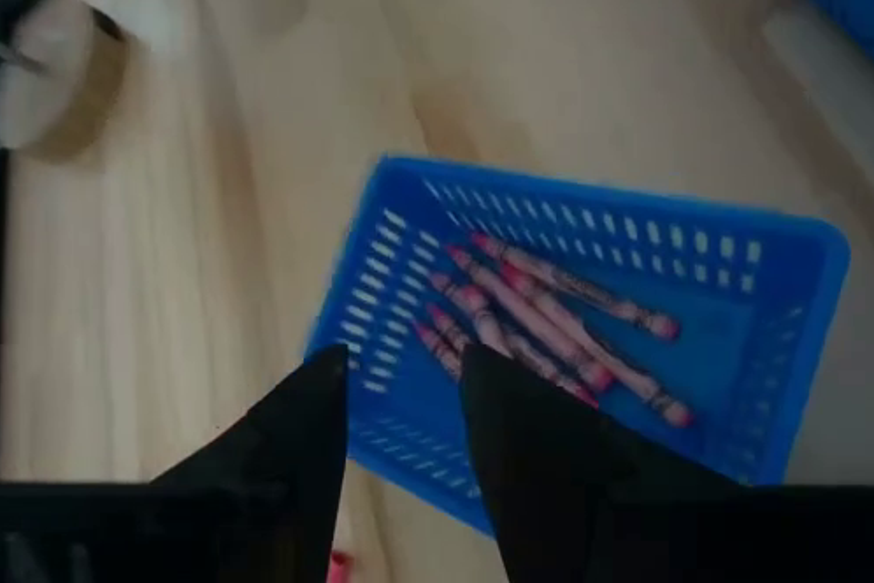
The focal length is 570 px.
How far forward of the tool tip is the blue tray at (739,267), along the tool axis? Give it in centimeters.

7.3 cm

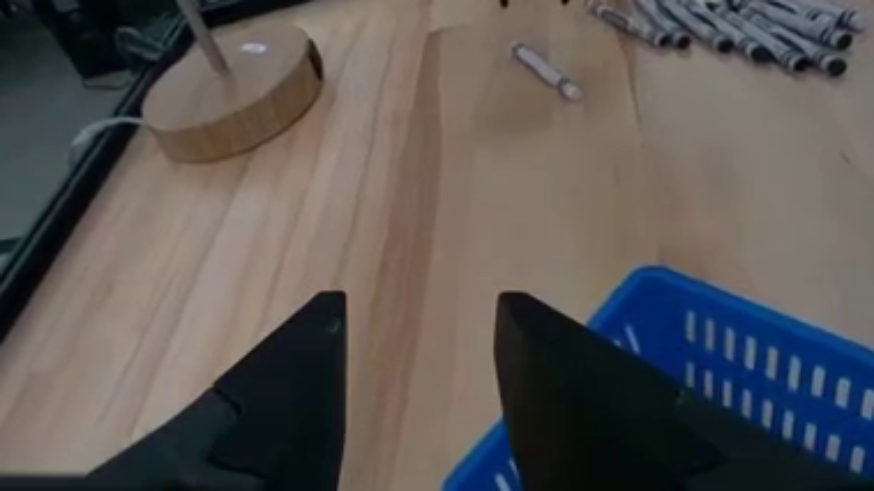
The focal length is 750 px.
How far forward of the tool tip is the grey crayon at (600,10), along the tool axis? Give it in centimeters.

41.8 cm

